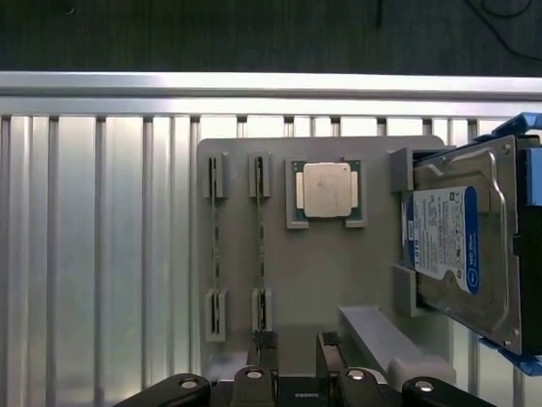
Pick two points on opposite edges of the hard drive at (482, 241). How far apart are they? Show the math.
Real size ≈ 10.2 cm
Opposite edges: (480, 141), (485, 338)
Size in pixels = sqrt((485 - 480)^2 + (338 - 141)^2) = 197 px
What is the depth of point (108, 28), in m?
1.16
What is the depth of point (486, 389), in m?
0.33
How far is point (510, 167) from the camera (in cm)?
17.6
